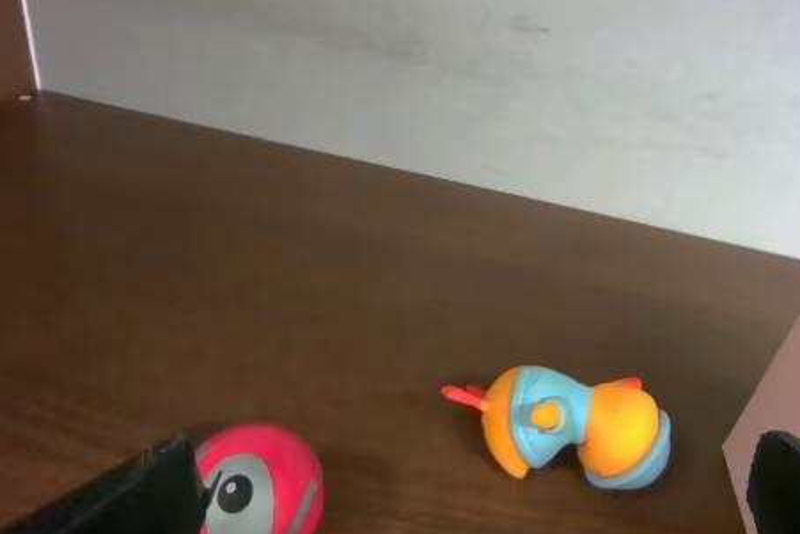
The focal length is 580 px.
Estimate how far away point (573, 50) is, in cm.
54.7
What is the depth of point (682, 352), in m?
0.432
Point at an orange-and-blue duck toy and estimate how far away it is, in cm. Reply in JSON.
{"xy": [545, 412], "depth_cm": 28.2}
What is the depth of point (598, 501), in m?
0.301
